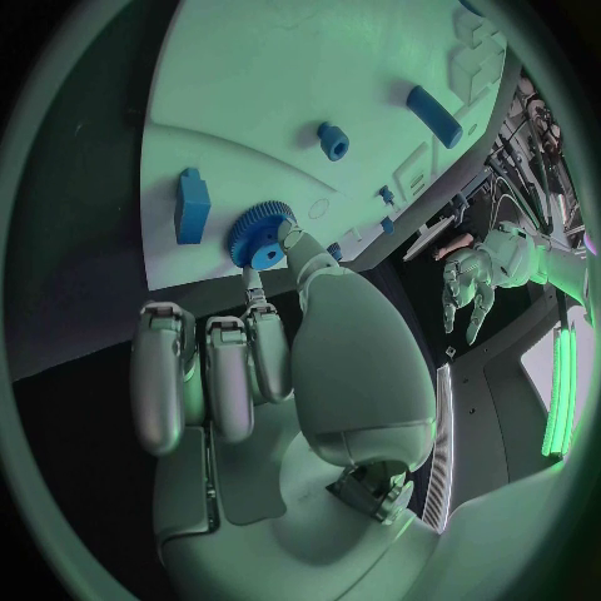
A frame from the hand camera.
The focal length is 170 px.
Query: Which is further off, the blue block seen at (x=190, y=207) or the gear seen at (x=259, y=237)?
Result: the gear
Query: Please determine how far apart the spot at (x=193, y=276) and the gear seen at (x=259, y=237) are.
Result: 6.8 cm
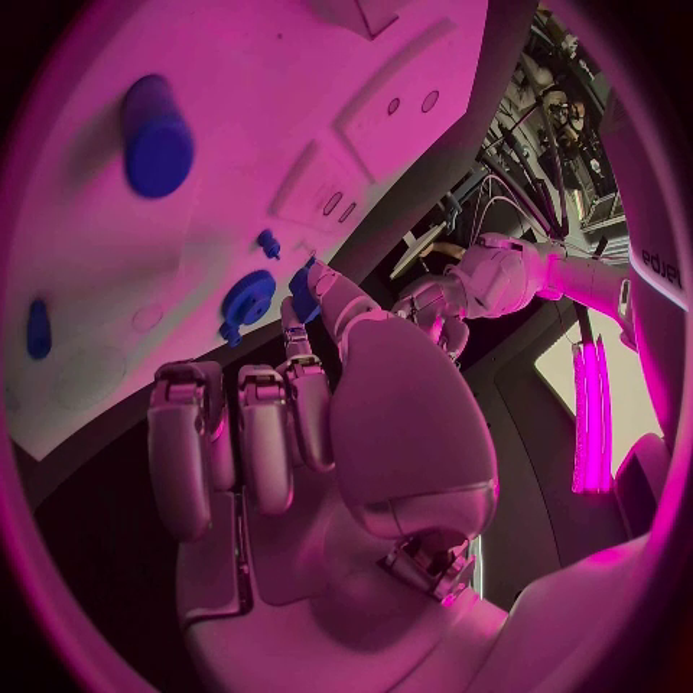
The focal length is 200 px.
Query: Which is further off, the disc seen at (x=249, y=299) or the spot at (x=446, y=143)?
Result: the spot at (x=446, y=143)
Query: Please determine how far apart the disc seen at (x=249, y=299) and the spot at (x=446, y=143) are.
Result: 33.7 cm
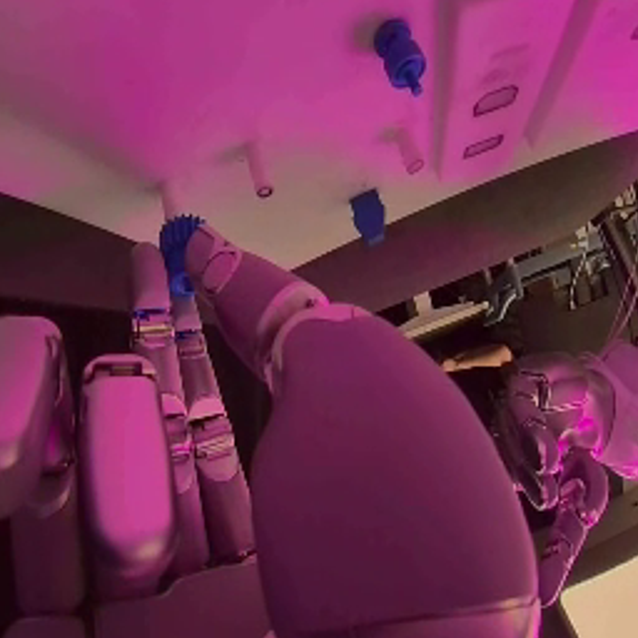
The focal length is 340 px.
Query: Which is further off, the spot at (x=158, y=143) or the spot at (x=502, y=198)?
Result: the spot at (x=502, y=198)
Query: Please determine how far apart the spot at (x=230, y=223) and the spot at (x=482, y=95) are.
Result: 13.9 cm
